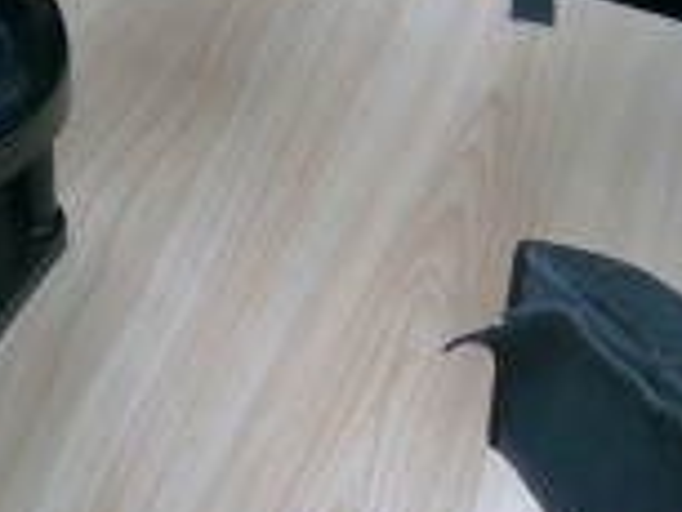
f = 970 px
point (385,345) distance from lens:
35 cm
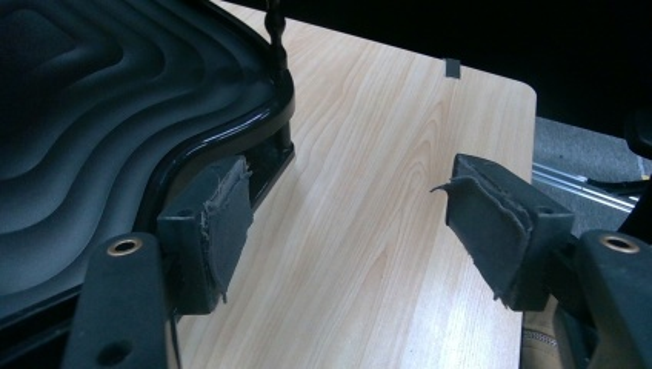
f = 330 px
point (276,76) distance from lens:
28 cm
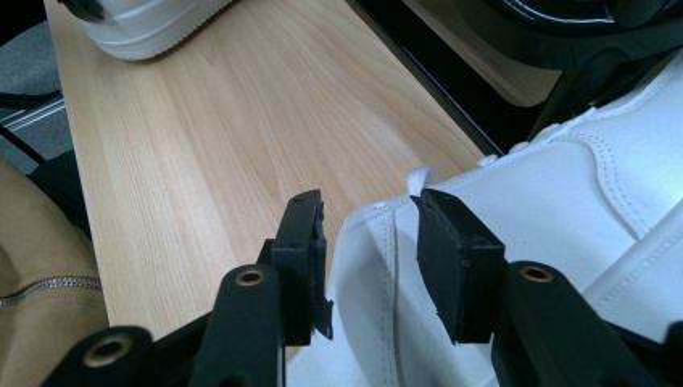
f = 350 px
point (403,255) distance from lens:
11 cm
